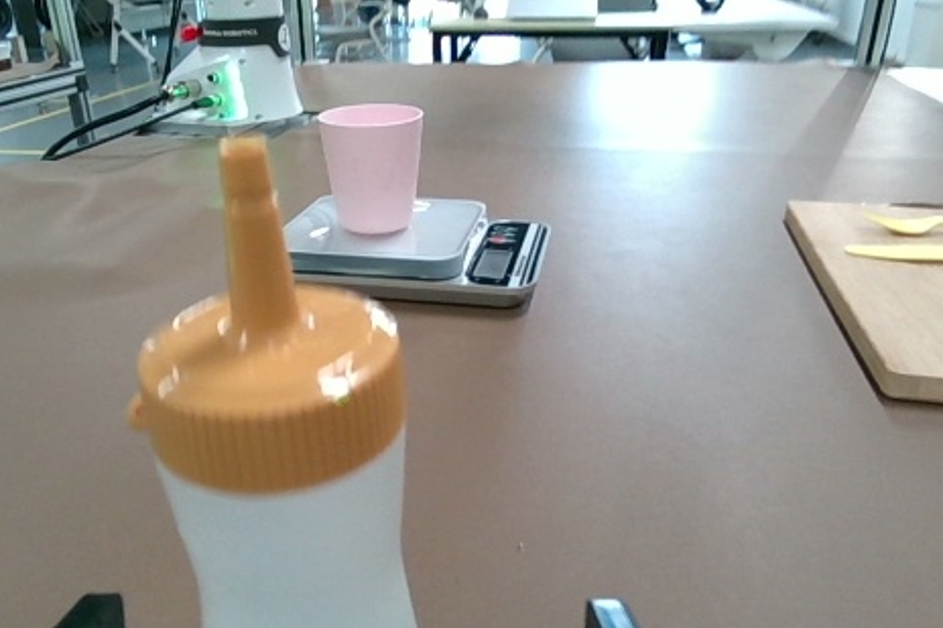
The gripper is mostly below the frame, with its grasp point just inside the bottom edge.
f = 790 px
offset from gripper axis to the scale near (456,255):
right: 0.04 m and up: 0.07 m
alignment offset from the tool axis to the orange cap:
left: 0.01 m and up: 0.05 m
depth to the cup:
0.54 m
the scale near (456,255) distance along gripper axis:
0.40 m
